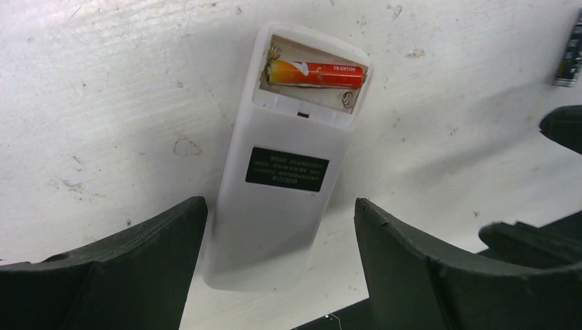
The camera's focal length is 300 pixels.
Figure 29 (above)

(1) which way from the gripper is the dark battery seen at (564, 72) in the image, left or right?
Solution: right
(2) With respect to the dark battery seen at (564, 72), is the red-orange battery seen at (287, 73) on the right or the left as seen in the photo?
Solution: left
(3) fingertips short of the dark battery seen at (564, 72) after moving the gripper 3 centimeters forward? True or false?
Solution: true
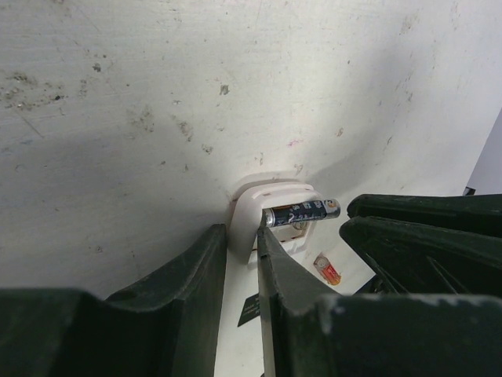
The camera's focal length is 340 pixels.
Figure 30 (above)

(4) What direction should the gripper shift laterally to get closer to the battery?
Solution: right
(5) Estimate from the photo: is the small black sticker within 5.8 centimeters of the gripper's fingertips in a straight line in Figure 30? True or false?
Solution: false
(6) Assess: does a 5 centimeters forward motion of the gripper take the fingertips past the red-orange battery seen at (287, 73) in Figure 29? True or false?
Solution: true
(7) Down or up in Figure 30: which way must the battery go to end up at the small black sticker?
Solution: down
